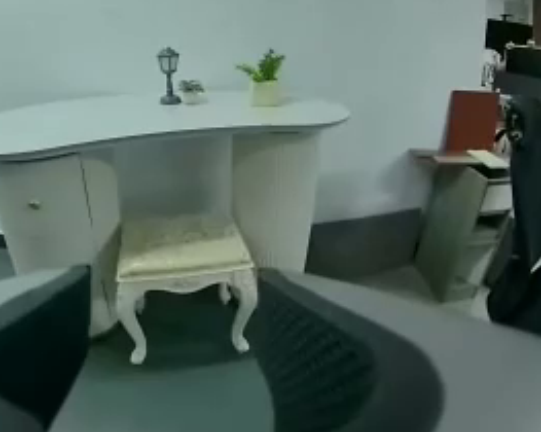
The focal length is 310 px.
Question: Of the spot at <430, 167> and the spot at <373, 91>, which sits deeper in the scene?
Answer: The spot at <430, 167>

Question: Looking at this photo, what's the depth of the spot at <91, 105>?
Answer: 3.0ft

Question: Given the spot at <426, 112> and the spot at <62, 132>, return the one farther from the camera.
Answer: The spot at <426, 112>

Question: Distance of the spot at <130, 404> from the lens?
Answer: 2.9ft

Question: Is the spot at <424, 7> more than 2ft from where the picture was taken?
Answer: Yes

